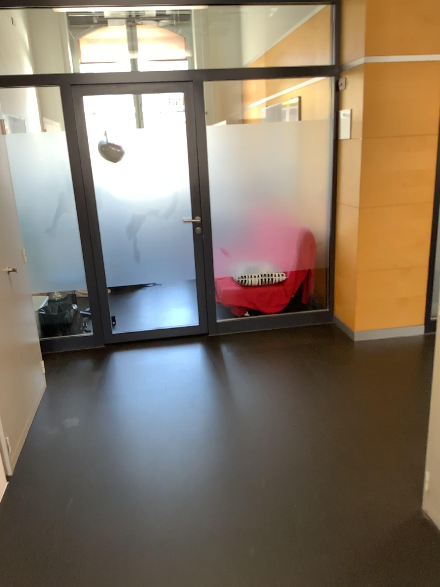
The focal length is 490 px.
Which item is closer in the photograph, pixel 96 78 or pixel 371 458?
pixel 371 458

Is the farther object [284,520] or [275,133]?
[275,133]

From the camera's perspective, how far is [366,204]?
11.9ft

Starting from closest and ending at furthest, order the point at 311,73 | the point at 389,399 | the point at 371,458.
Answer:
the point at 371,458 < the point at 389,399 < the point at 311,73

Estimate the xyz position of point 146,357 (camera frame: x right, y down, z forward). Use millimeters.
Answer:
(-571, 557, 3838)

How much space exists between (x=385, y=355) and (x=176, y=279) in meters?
1.77

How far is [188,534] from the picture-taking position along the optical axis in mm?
2061

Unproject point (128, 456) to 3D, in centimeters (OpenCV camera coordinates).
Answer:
(-49, 91, 261)

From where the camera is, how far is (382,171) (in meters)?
3.59

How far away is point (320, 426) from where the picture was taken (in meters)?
2.79

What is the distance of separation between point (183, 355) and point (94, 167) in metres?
1.62

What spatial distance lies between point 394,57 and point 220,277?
210cm

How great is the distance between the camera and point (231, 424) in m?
2.87

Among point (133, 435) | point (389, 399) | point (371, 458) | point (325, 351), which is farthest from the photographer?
point (325, 351)

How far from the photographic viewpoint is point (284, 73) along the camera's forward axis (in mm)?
3309

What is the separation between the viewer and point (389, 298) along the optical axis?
3.89 metres

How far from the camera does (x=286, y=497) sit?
7.36ft

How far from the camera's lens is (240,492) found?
2295 mm

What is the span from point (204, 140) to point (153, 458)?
242 cm

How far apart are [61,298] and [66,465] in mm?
1717

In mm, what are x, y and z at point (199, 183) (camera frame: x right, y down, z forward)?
(-157, -828, 3889)

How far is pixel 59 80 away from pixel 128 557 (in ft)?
10.4
